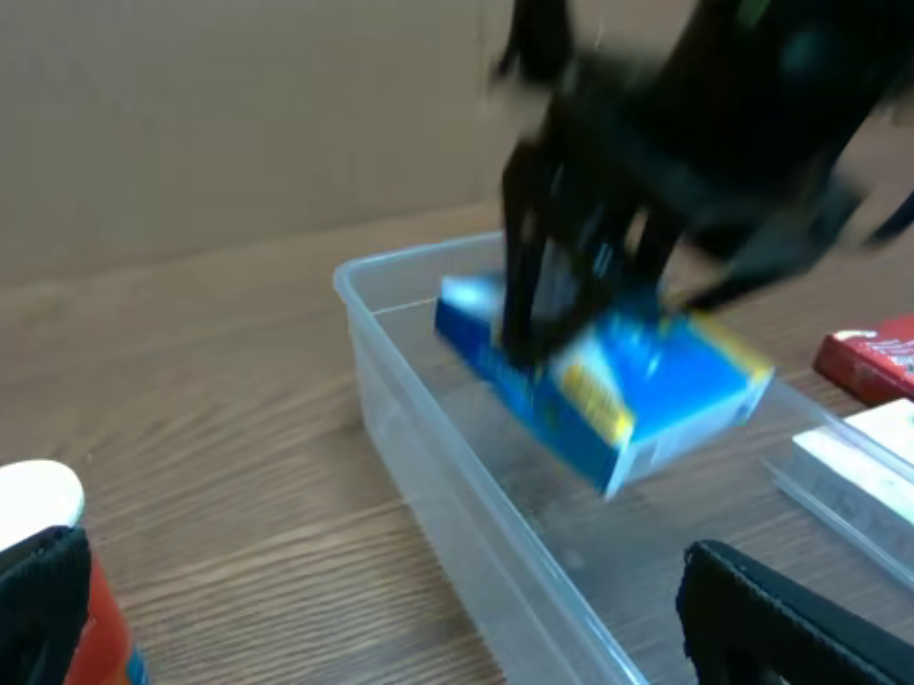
Input: If the white cap near (23, 497) were slid sideways to the nearer side edge of the photo, which edge would it reach, right or left?
Output: Left.
Input: Does the left side of the frame lie nearer to the red box near (903, 360) than the right side does?
Output: No.
Input: In a sideways sweep starting at the far left edge of the camera view, does the gripper line up with the white cap near (23, 497) after or before its current spot?
Output: Before.
Input: To spot the red box near (903, 360) near the beginning of an edge-to-edge sweep of the photo, should the sweep begin at the left or right edge?
Output: Right.
